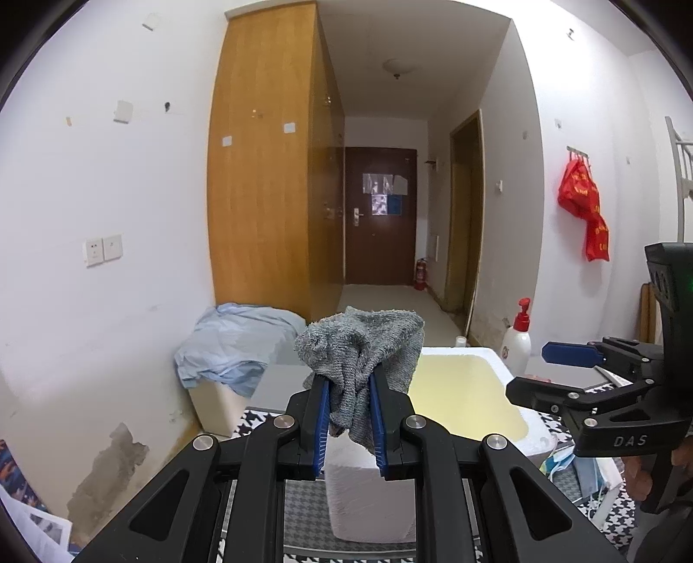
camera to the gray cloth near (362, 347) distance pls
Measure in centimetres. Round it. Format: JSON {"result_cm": 11}
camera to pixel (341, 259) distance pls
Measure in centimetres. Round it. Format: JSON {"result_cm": 341}
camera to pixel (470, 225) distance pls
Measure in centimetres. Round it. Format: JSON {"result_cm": 255}
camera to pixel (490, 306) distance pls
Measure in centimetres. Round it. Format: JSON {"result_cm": 183}
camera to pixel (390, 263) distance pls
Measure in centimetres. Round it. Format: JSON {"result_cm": 389}
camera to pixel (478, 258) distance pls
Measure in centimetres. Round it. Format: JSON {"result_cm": 201}
